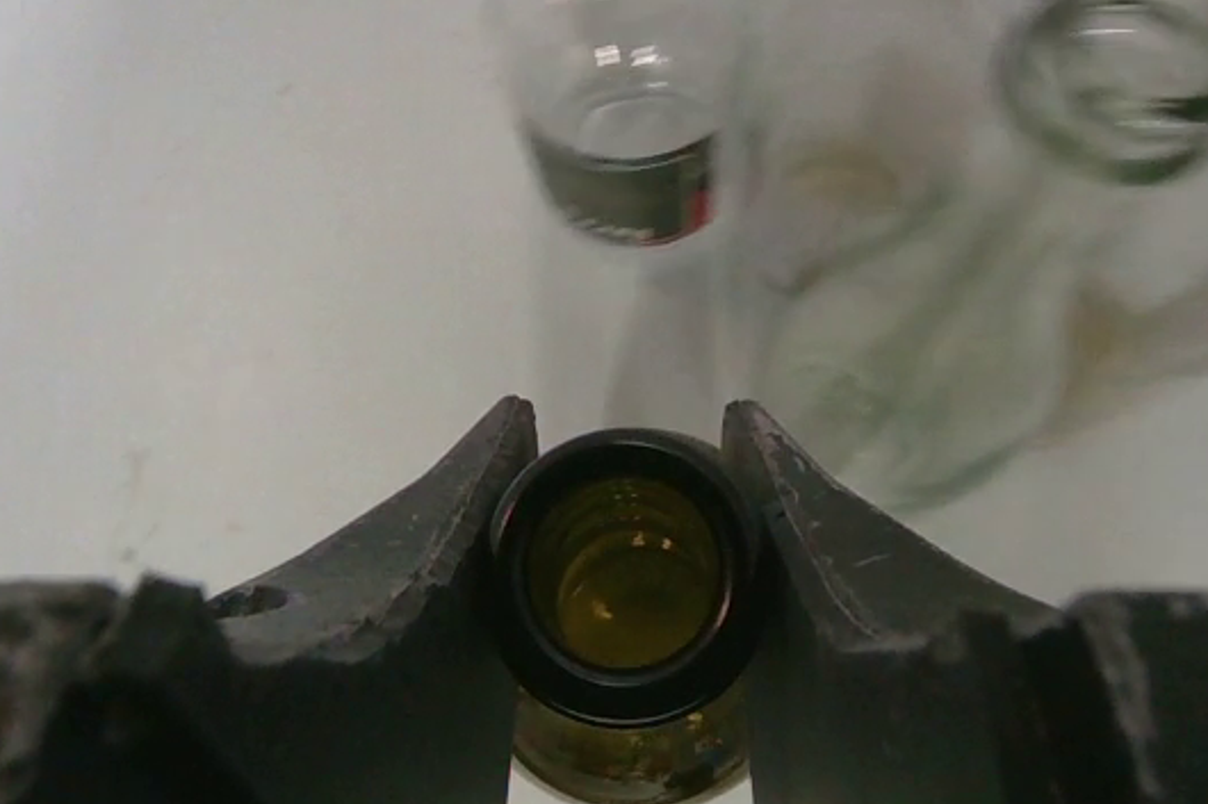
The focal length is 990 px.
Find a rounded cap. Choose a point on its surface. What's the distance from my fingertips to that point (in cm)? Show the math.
Where the fingertips would meet: pixel (626, 420), depth: about 14.9 cm
Rounded cap: pixel (605, 698), depth: about 10.4 cm
Forward = object depth - fingertip depth = 10.4 - 14.9 = -4.5 cm
Right of the fingertips: about -0.2 cm
Down from the fingertips: about 2.4 cm
Distance = sqrt(forward^2 + right^2 + down^2) = sqrt((-4.5)^2 + (-0.2)^2 + 2.4^2) = 5.1 cm
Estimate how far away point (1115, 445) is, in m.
0.405
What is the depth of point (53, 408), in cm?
43.6
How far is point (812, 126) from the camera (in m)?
0.461
